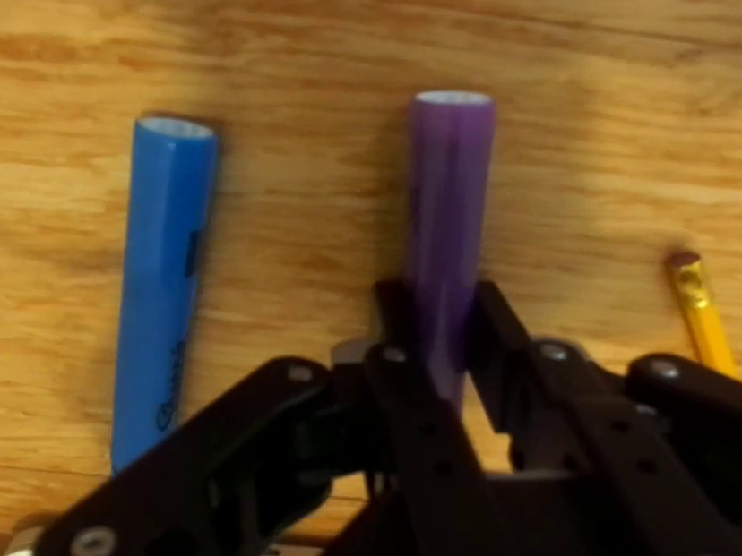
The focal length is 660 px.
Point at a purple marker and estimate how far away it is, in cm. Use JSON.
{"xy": [451, 181], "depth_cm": 14.4}
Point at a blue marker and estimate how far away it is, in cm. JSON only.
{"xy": [159, 288], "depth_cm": 15.2}
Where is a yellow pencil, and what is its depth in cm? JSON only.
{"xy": [706, 316], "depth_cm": 16.9}
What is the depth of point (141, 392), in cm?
16.5
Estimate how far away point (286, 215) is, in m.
0.162
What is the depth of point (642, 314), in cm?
17.4
